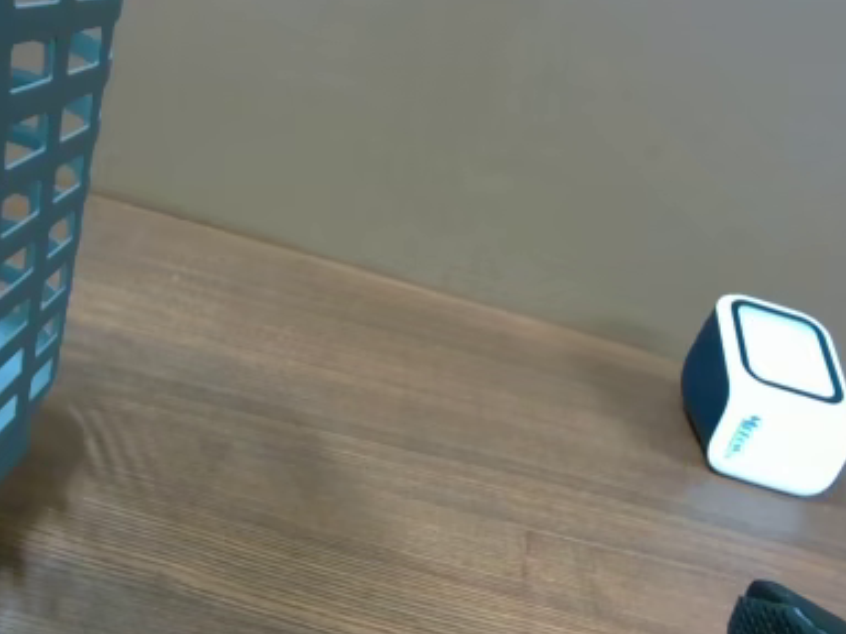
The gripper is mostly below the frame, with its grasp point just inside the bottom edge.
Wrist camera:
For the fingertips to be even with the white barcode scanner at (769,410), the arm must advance 327 millimeters.
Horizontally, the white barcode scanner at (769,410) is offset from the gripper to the right.
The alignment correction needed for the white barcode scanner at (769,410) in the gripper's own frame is 256 millimeters right and 150 millimeters down.
